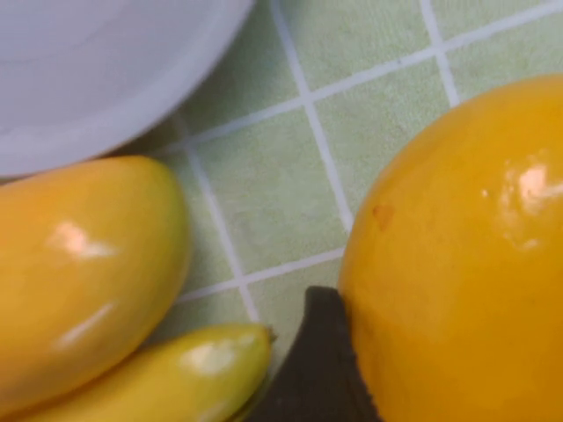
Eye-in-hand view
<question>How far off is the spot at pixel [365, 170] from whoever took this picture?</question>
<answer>approximately 16.5cm</answer>
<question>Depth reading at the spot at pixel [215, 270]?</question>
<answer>approximately 17.8cm</answer>
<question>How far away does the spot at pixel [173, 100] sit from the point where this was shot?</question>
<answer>approximately 14.9cm</answer>
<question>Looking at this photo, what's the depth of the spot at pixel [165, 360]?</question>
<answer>approximately 15.7cm</answer>
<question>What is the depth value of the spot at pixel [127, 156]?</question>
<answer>approximately 15.6cm</answer>
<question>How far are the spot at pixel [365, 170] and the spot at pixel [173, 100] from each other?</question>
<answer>approximately 6.1cm</answer>
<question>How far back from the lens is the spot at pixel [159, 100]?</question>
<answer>approximately 15.1cm</answer>
